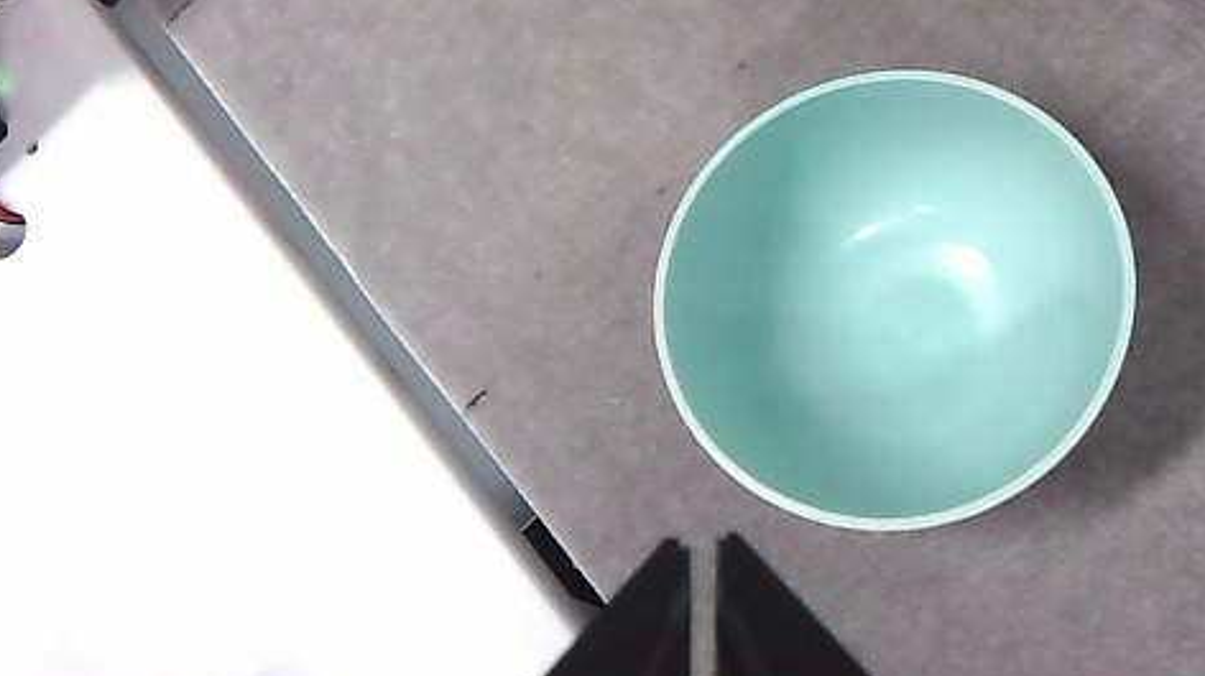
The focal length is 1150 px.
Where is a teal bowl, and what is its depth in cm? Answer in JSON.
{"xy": [894, 289], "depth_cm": 33.9}
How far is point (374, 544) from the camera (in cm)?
37.1
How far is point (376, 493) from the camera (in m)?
0.376
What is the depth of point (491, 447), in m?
0.370
